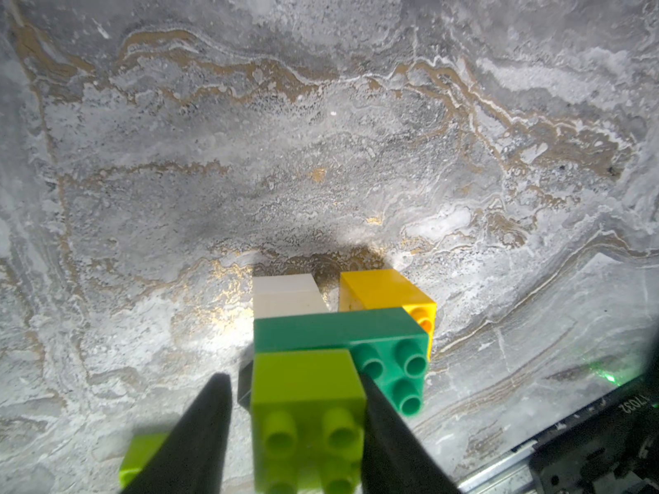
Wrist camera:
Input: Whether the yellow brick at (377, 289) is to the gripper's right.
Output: yes
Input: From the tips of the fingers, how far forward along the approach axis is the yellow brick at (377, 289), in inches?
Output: 1.7
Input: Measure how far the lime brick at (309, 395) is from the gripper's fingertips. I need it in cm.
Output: 3.0
